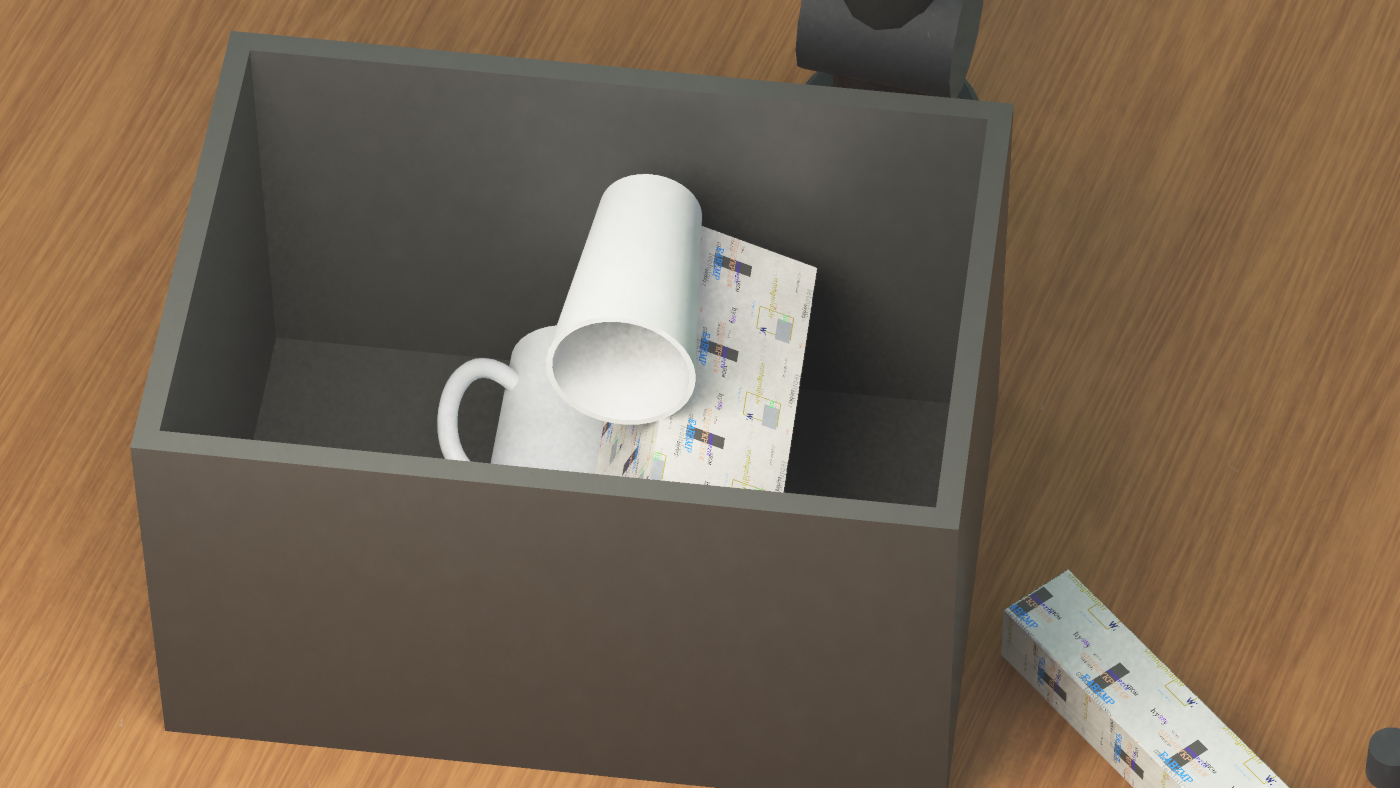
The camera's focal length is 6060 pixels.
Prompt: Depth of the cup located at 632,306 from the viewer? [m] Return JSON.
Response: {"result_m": 2.83}

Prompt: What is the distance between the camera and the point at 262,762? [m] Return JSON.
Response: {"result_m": 2.93}

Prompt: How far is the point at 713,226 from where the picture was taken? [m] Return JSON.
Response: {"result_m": 2.98}

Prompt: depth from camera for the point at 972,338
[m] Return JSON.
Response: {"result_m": 2.81}

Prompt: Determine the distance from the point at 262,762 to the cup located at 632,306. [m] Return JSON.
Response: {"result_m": 0.30}

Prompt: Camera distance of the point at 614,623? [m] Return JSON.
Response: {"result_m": 2.82}

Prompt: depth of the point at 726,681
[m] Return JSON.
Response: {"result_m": 2.85}

